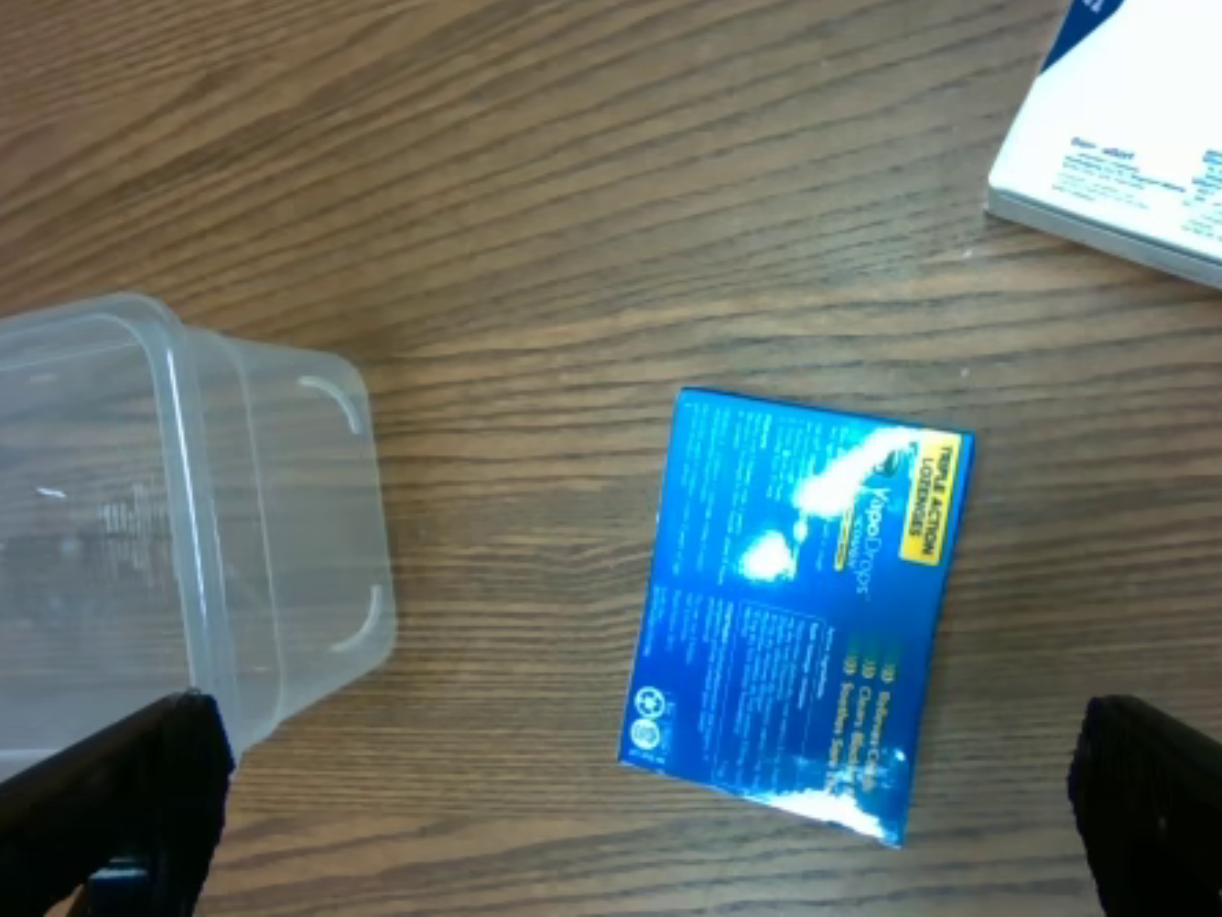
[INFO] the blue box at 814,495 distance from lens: 0.24 m
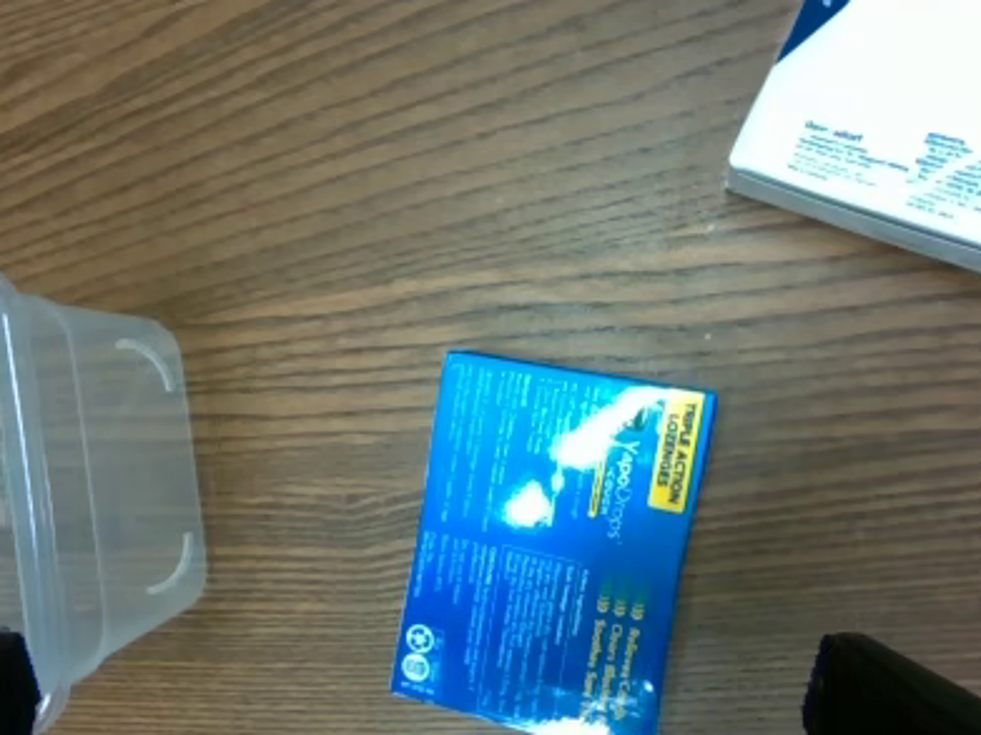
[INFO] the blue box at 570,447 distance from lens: 0.24 m
